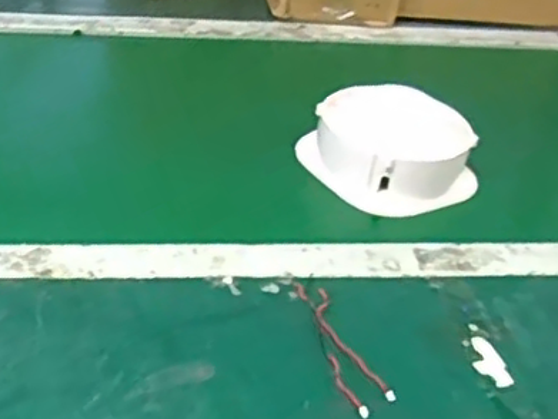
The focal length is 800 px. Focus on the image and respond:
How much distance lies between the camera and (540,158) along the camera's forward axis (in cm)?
102.3

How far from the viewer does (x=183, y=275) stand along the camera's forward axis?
56.0cm

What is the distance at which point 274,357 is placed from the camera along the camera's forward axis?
1.633ft

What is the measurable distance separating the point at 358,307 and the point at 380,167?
0.157 m

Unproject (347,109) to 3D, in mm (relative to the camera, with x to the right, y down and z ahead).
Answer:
(59, -88, 712)

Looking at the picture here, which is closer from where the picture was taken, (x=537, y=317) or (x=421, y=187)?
(x=537, y=317)

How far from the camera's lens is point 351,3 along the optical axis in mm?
1000

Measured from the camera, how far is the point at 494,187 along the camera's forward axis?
0.998m

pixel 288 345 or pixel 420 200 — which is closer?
pixel 288 345

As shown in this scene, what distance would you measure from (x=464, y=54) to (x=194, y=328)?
649 millimetres

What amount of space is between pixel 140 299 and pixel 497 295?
0.256 metres

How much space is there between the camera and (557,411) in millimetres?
507

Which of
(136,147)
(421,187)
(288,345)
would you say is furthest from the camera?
(136,147)

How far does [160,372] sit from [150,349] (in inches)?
0.75

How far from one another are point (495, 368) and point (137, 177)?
0.417m

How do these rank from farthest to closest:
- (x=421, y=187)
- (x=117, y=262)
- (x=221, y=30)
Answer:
(x=221, y=30) → (x=421, y=187) → (x=117, y=262)

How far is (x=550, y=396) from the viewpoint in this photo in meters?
0.517

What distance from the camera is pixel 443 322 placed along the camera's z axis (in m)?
0.564

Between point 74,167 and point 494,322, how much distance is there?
0.463 metres

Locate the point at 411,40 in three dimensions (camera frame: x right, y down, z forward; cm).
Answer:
(16.6, -21.4, 102.8)

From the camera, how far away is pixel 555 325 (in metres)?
0.575

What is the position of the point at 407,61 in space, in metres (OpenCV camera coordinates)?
(0.158, -0.183, 1.009)

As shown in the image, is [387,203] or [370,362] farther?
[387,203]
